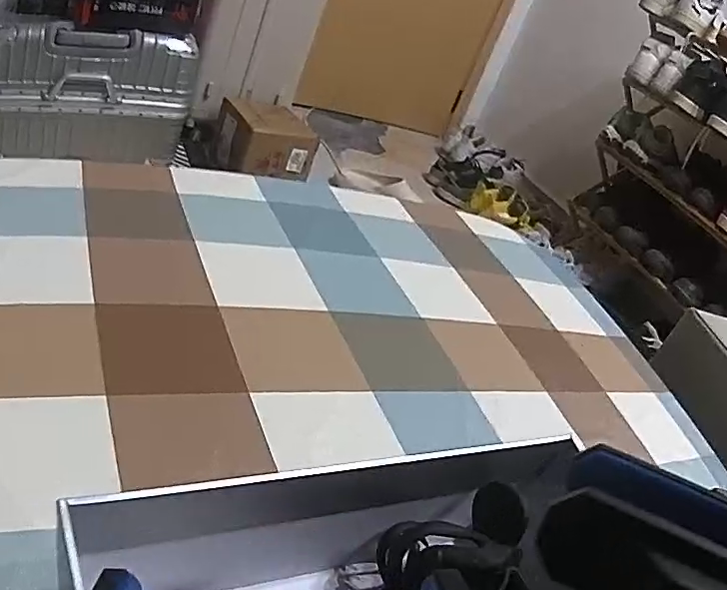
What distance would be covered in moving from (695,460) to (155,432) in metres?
0.361

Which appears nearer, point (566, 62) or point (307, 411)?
point (307, 411)

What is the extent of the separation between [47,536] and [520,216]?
1.627 m

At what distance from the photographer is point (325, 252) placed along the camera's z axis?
0.400 m

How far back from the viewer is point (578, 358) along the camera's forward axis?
1.384 feet

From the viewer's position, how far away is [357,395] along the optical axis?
0.294m

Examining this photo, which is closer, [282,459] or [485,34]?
[282,459]

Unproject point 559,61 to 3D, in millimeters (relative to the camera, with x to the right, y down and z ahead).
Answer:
(736, -894, 2105)

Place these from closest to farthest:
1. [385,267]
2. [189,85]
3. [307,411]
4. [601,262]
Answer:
1. [307,411]
2. [385,267]
3. [189,85]
4. [601,262]

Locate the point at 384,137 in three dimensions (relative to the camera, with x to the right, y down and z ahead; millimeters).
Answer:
(88, -584, 2222)

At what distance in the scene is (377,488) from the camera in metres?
0.179

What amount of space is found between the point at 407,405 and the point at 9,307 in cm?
20.0

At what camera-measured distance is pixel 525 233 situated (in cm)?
158.5

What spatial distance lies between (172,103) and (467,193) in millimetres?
899

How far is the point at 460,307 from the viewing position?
16.10 inches

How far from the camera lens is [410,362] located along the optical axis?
1.095ft

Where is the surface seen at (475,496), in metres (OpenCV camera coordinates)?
(0.040, 0.068, 0.203)

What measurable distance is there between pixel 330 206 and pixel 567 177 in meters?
1.811

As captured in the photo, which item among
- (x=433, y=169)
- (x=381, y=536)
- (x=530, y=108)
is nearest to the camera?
(x=381, y=536)

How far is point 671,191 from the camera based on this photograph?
1429 mm

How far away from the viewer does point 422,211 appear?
1.723 ft

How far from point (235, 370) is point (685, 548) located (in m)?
0.218

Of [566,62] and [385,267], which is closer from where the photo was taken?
[385,267]
